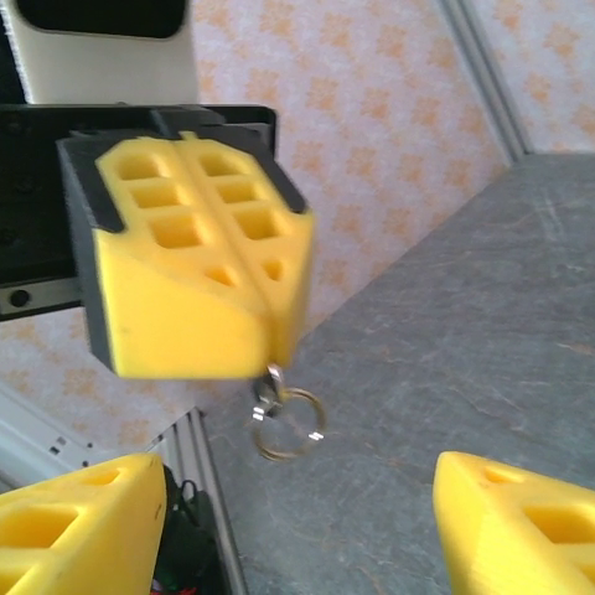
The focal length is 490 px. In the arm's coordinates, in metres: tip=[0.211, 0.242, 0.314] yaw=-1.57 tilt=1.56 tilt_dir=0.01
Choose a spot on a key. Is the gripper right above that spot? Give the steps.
Key: at (269, 379)
Where the gripper would land: below the image
Gap right in the image ≈ 0.003 m
Gap up in the image ≈ 0.012 m
Image right, in the arm's axes = (cos(yaw), sin(yaw)) = (cos(-1.57), sin(-1.57)) = (0.001, -1.000)
Image up, in the arm's axes = (-sin(yaw), cos(yaw)) = (1.000, 0.001)
Move = gap right × image right + gap up × image up = 0.003 × (0.001, -1.000) + 0.012 × (1.000, 0.001) = (0.012, -0.003) m
Target = tip + move = (0.211, 0.242) + (0.012, -0.003) = (0.223, 0.239) m
Length of the move = √(0.012² + (-0.003)²) = 0.012 m
Lined up (within 0.02 m)? 0.012 < 0.02, so yes
